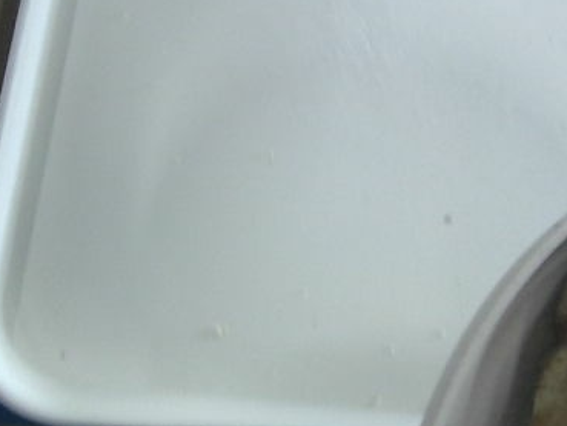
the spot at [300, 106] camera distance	25.5 centimetres
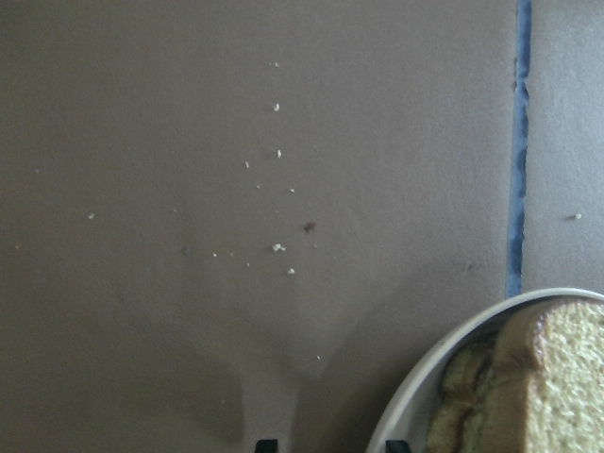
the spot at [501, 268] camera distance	21.5 centimetres
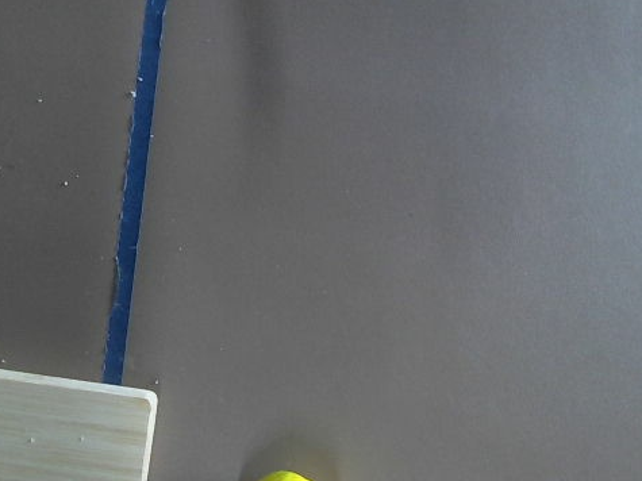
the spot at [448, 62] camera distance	32.7 centimetres
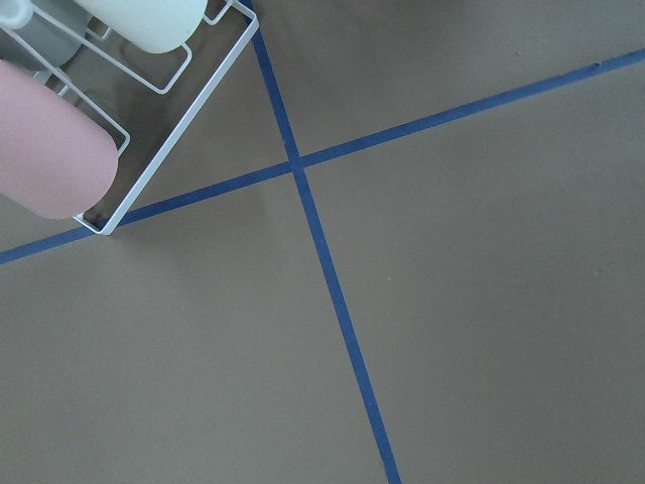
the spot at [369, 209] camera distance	42.1 centimetres
